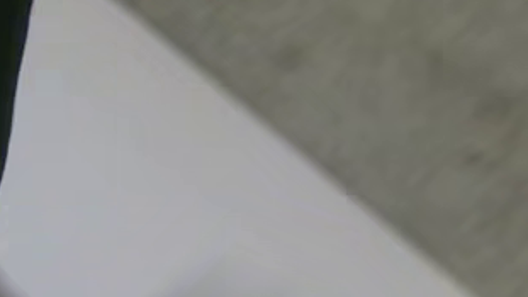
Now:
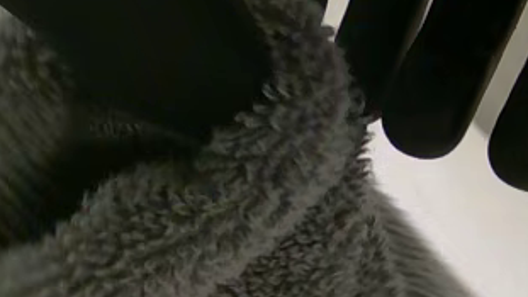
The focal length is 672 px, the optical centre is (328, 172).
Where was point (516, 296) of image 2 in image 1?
[133, 161]
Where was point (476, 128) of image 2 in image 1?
[125, 11]
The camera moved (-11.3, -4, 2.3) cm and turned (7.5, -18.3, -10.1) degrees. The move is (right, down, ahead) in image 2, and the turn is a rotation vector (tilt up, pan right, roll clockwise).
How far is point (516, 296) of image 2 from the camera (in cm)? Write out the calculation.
In image 1: (133, 161)
Lens distortion: small
Without the rotation = (133, 161) rotated by (-7.5, 18.3, 10.1) degrees = (349, 234)
Shift in x = 349 - 516 = -167 px
Pixels from centre = 349 - 328 = 21 px
Depth = (focal length × move right - pixels from centre × move ahead) / shift = (672 × (-11.3) - 21 × 2.3) / (-167) = (-7593.6 - 48.3) / (-167) = -7641.9 / (-167) = 45.8 cm
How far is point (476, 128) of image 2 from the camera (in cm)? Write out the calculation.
In image 1: (125, 11)
Lens distortion: small
Without the rotation = (125, 11) rotated by (-7.5, 18.3, 10.1) degrees = (368, 94)
Shift in x = 368 - 476 = -108 px
Pixels from centre = 368 - 328 = 40 px
Depth = (focal length × move right - pixels from centre × move ahead) / shift = (672 × (-11.3) - 40 × 2.3) / (-108) = (-7593.6 - 92) / (-108) = -7685.6 / (-108) = 71.2 cm
